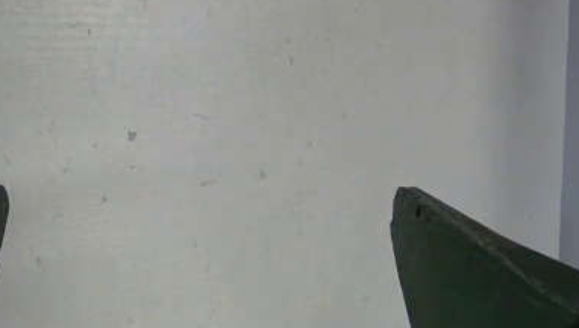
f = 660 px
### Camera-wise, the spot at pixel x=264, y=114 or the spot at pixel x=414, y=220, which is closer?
the spot at pixel x=414, y=220

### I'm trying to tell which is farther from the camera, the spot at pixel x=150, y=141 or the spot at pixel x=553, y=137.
the spot at pixel x=553, y=137

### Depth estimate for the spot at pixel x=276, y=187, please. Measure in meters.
0.380 m

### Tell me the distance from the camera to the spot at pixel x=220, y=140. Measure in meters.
0.341 m

